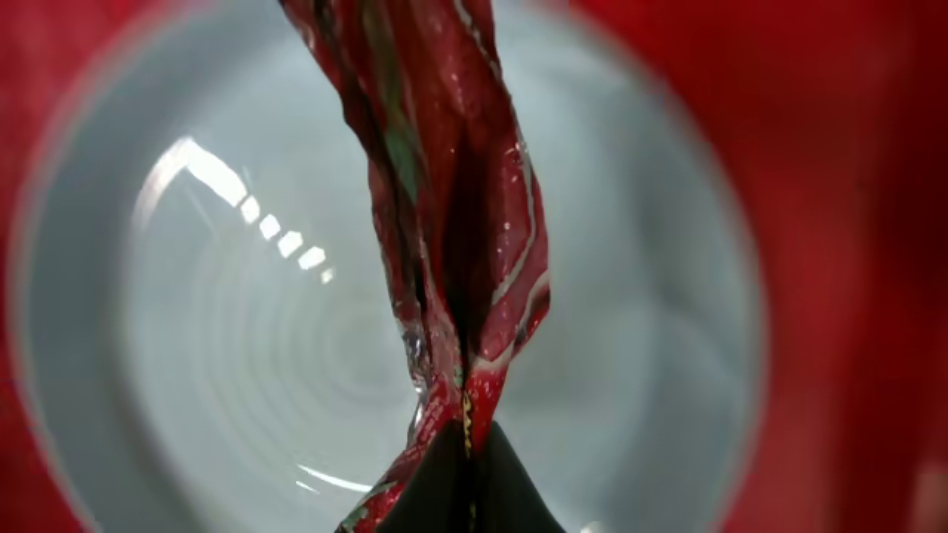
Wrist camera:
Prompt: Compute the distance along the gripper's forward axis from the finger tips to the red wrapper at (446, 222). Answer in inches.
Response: 0.6 in

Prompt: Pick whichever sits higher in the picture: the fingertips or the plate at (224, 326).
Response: the plate at (224, 326)

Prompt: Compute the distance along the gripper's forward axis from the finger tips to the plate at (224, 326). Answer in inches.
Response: 1.6 in

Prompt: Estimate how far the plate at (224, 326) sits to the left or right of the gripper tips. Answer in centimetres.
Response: 6.8 cm left

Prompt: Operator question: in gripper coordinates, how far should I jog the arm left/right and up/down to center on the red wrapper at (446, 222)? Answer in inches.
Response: 0.2 in left; 1.6 in up

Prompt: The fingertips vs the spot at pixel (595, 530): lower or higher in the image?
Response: higher

